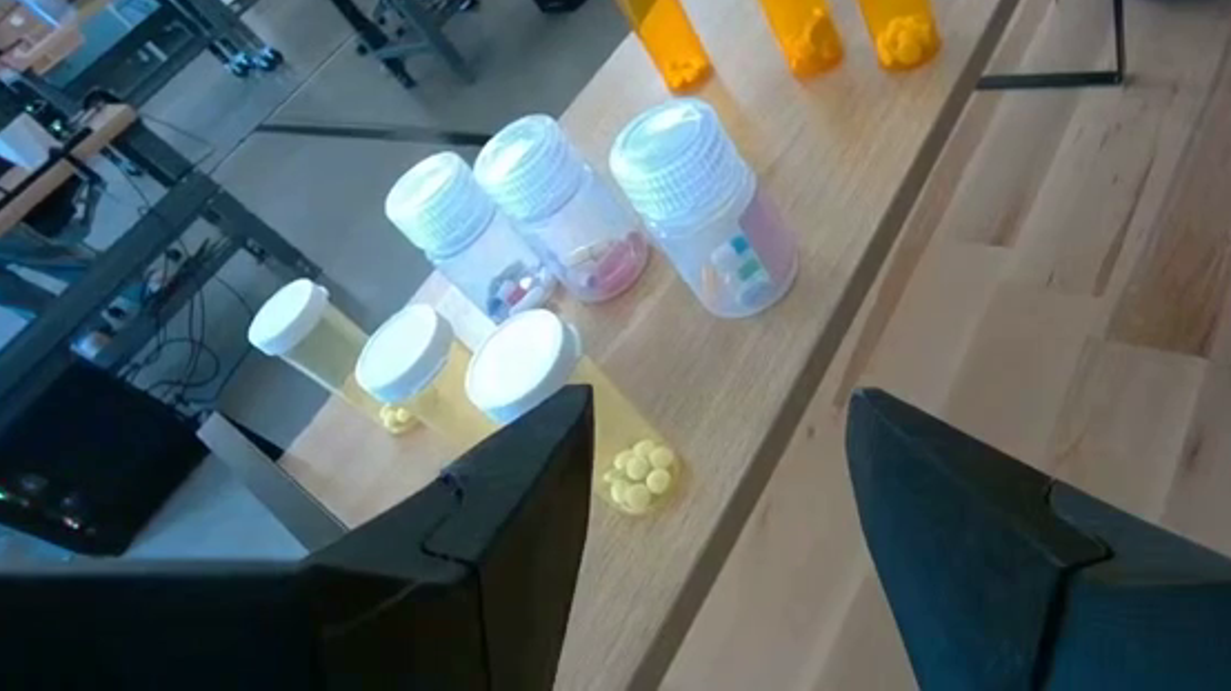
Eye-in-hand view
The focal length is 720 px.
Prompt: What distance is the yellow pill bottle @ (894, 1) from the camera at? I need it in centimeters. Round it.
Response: 24

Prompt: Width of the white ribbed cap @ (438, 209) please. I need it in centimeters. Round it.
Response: 3

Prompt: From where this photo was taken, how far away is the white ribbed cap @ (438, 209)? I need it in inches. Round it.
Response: 9

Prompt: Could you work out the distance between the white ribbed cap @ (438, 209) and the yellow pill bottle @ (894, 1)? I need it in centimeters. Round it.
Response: 17

